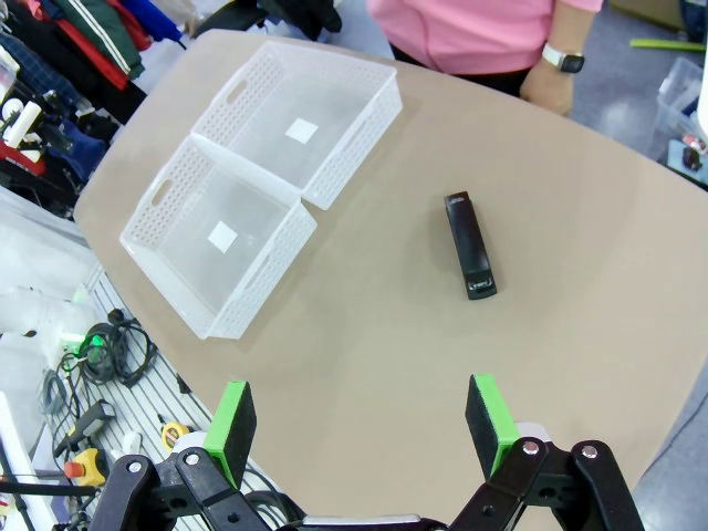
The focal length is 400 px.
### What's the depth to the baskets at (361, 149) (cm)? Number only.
52.6

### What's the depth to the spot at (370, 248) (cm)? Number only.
50.1

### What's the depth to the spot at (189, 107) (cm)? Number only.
76.6

